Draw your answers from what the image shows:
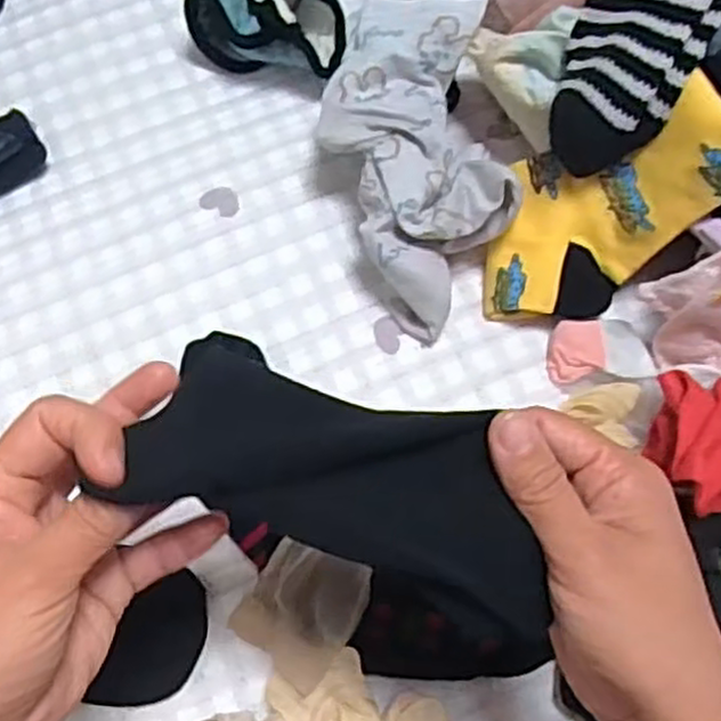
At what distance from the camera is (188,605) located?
0.431m

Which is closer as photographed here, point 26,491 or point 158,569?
point 26,491

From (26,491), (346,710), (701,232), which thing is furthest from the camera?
(701,232)

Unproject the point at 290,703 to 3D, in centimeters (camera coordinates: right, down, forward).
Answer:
(-3.6, 17.4, 40.1)

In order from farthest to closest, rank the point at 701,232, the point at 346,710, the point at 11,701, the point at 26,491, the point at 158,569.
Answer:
the point at 701,232
the point at 346,710
the point at 158,569
the point at 26,491
the point at 11,701

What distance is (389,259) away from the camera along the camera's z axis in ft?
1.580

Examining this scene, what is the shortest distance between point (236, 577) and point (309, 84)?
1.123 feet

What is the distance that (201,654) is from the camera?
1.392 ft

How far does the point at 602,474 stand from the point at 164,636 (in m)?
0.256

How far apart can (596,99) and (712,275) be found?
113 millimetres

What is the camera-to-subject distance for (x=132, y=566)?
306 mm

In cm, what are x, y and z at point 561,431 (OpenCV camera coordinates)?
(7.1, 2.6, 29.6)

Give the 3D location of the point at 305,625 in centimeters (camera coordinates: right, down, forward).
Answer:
(-2.9, 13.7, 41.1)

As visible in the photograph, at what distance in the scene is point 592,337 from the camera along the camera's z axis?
0.491 meters

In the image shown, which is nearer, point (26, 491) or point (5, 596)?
point (5, 596)

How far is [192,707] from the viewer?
1.355ft

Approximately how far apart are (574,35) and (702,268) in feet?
0.506

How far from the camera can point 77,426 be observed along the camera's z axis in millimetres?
268

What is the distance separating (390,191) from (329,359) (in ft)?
0.339

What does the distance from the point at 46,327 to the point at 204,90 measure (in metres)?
0.204

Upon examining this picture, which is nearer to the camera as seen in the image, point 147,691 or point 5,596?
point 5,596

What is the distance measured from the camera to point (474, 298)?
1.709 feet

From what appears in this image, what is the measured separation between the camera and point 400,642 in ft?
1.381
